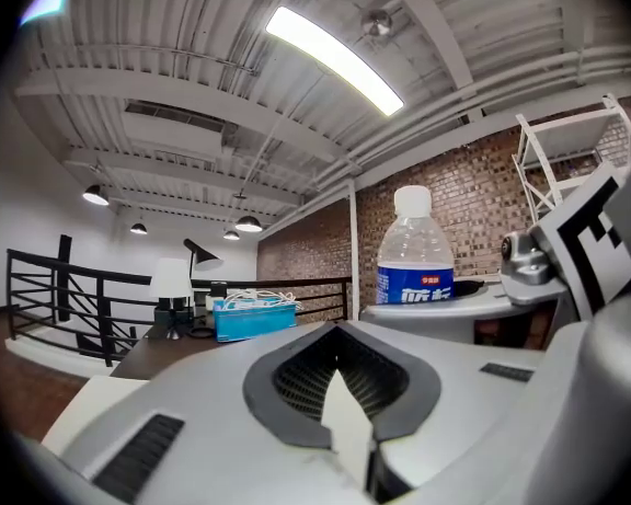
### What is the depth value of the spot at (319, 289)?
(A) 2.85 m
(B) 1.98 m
(A) 2.85 m

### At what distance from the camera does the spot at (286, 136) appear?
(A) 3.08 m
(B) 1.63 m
(B) 1.63 m

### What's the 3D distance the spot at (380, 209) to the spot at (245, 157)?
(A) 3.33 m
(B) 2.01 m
(B) 2.01 m

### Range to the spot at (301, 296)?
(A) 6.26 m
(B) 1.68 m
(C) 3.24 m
(C) 3.24 m

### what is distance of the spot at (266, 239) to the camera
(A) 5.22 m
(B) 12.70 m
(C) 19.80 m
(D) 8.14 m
(A) 5.22 m

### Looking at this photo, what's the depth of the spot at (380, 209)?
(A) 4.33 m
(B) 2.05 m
(B) 2.05 m

